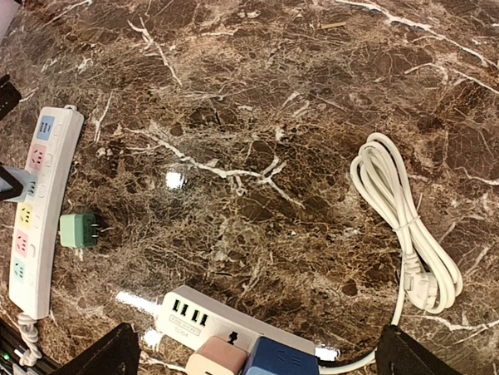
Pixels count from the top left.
Suppose a haze effect is added that grows stronger toward the bottom of the picture; which of the blue charger or the green plug looks hazier?
The blue charger
If the robot grabbed the green plug when it meant to grab the blue charger, did it err to the right or left?
Left
Using a heat-style depth colormap where near is light and far is dark, would the blue charger or the green plug be the darker patch? Answer the green plug or the blue charger.
The green plug
Suppose the picture is rotated 270 degrees clockwise. Is the green plug then in the top or bottom half?
Bottom
Would pushing the long power strip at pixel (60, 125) away from the blue charger send it rightward in this image?
No
Would the long power strip need a longer hook than the blue charger to pull it in to the camera?
Yes
